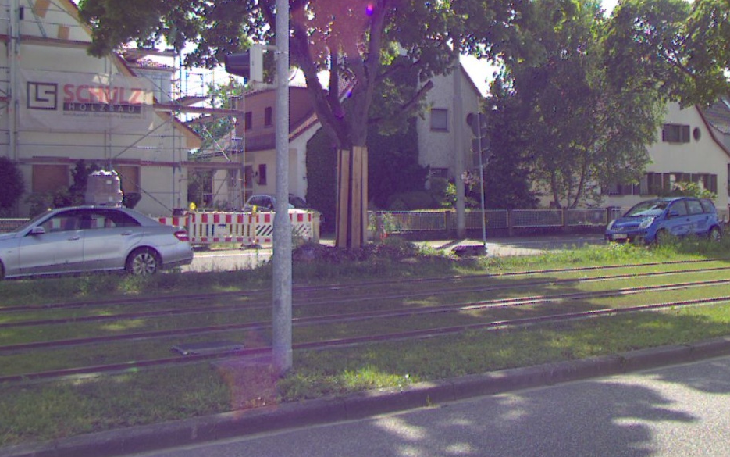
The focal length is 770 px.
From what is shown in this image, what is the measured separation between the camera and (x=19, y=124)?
84.9ft

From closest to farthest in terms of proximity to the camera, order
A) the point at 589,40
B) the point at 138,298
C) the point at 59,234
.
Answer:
the point at 138,298 < the point at 59,234 < the point at 589,40

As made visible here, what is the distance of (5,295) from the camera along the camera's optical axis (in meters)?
11.1

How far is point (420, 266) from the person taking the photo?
50.9 feet

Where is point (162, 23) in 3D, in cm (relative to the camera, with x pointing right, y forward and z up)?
(-583, 2145, 564)

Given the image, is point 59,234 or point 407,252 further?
point 407,252

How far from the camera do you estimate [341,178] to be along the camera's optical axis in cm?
1726

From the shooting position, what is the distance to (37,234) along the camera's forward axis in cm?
1359

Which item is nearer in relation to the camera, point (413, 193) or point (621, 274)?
point (621, 274)

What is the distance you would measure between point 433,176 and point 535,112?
8.55 m

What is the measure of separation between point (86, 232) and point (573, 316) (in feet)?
29.4

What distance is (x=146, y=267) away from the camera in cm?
1308

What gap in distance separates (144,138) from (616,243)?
17.2 meters

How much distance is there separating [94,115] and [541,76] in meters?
18.0

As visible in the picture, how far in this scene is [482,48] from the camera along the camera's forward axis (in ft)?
57.5

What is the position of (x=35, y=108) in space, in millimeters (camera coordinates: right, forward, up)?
(-11184, 25321, 3873)

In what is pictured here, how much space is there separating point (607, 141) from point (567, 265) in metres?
18.2

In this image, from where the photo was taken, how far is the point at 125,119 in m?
27.1

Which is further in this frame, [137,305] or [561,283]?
[561,283]

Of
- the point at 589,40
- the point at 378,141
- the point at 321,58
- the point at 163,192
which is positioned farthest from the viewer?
the point at 378,141

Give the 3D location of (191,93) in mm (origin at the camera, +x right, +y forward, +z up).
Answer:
(-6911, 30001, 5157)

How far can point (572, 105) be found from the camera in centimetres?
3381

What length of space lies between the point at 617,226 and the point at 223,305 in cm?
1588
